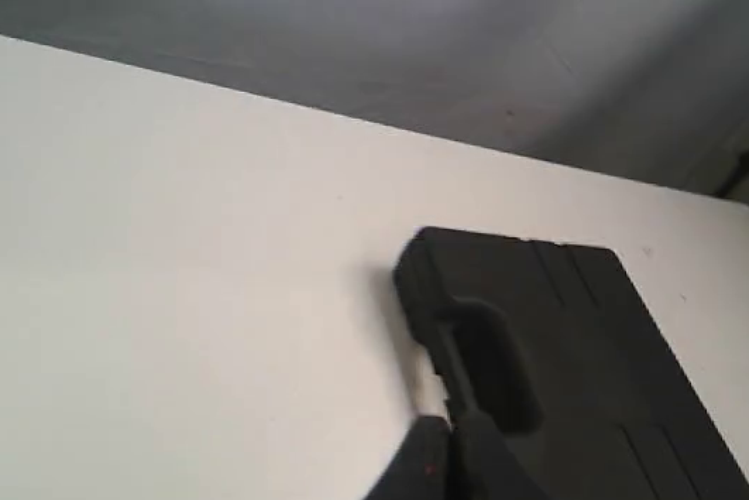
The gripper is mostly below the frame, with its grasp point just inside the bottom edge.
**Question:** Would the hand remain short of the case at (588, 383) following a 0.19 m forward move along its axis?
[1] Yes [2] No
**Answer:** 1

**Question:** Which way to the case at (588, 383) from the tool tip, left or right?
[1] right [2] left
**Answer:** 1

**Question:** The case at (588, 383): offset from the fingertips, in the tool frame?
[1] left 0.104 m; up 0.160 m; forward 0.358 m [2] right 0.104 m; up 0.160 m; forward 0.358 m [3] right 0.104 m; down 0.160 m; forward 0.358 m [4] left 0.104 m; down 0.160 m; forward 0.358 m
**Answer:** 3

